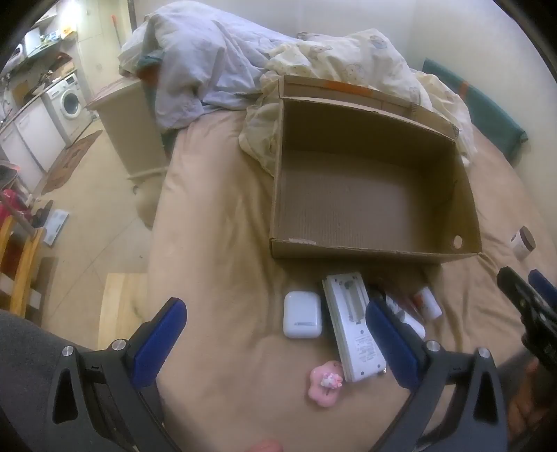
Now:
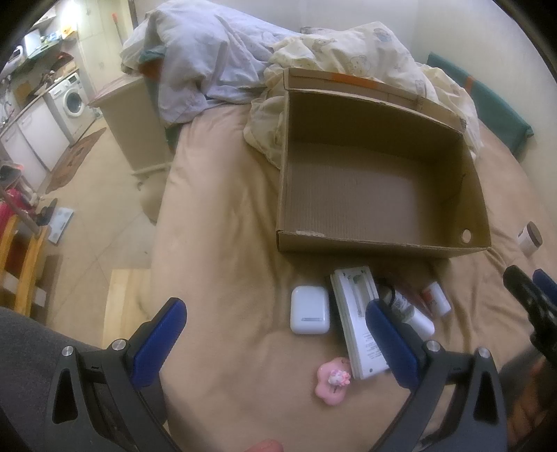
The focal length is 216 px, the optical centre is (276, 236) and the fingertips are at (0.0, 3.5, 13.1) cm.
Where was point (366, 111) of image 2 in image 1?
[359, 120]
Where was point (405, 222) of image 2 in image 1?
[397, 228]
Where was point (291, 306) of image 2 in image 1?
[284, 311]
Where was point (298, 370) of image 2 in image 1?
[291, 373]
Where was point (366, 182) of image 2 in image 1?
[359, 189]
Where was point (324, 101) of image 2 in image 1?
[318, 110]
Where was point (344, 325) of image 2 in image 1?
[335, 329]
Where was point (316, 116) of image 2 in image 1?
[310, 125]
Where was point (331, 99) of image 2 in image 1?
[325, 108]
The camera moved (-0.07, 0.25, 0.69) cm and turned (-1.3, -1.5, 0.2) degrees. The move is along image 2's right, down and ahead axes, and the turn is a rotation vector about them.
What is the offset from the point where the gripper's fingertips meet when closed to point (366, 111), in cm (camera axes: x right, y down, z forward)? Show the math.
Same point in image 1: (359, 120)
Lens distortion: too large to triangulate
Depth ≈ 22.9 cm
Right of the camera ≈ 11.7 cm
Down from the camera ≈ -16.3 cm
From the fingertips = (right, down, depth) − fingertips = (11.7, -16.3, 22.9) − (0.0, 3.5, 13.1) = (11.7, -19.8, 9.8) cm
Would closing now pinch that exact spot? no
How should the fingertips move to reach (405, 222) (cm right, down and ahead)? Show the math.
Same point in image 1: (397, 228)
Lens distortion: too large to triangulate
Depth ≈ 28.1 cm
Right of the camera ≈ 19.4 cm
Down from the camera ≈ -2.2 cm
From the fingertips = (right, down, depth) − fingertips = (19.4, -2.2, 28.1) − (0.0, 3.5, 13.1) = (19.4, -5.7, 15.0) cm
Would closing now pinch that exact spot? no
